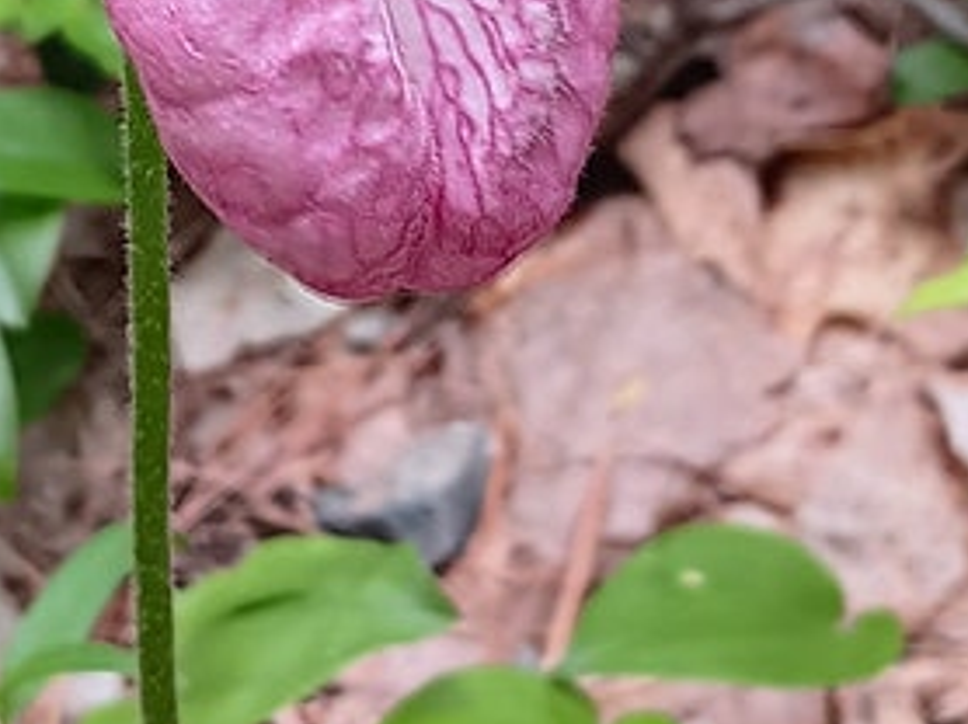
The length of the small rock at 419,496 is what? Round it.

2 centimetres

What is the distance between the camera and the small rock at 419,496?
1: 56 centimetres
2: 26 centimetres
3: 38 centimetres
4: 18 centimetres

3

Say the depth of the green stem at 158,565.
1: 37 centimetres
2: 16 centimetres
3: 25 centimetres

3

